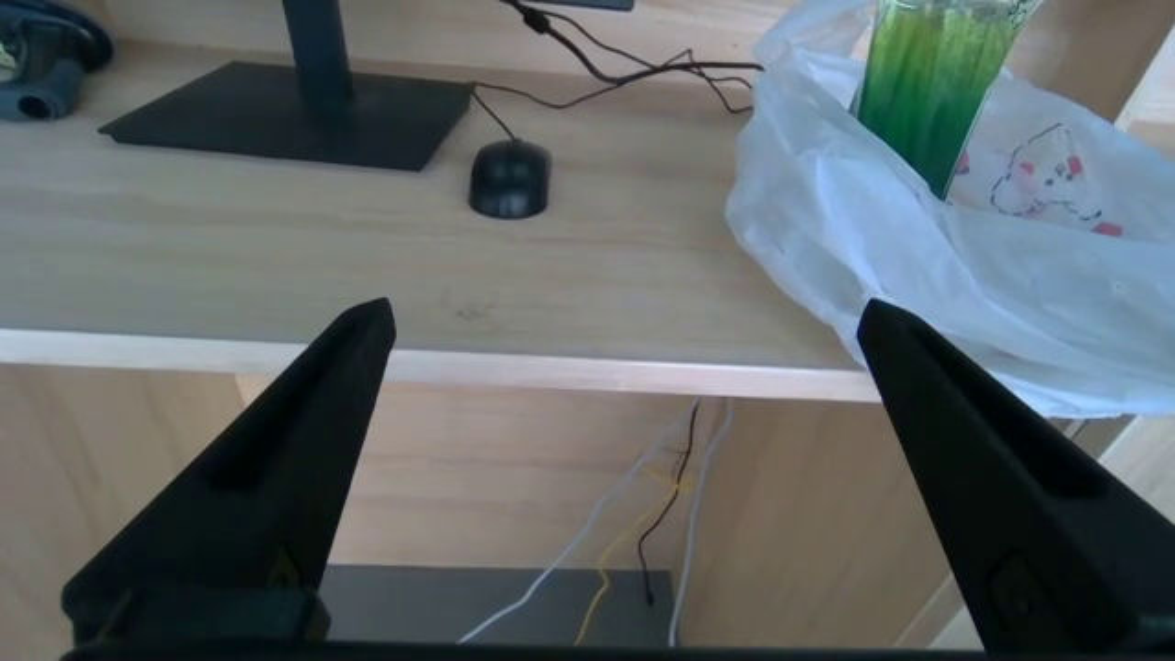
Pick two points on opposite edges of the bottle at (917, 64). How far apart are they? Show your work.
Real size ≈ 5.8 cm
Edges: (870, 42), (983, 96)
Size in the image = √((983 - 870)² + (96 - 42)²) = 125 px
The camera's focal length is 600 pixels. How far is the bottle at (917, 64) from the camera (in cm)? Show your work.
Depth = focal length × real size / size in the image = 600 × 5.8 / 125 = 27.8 cm
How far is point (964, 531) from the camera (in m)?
0.093
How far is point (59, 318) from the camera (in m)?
0.258
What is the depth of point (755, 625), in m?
0.745
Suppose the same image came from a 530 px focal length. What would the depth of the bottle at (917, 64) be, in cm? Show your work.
Depth = focal length × real size / size in the image = 530 × 5.8 / 125 = 24.6 cm
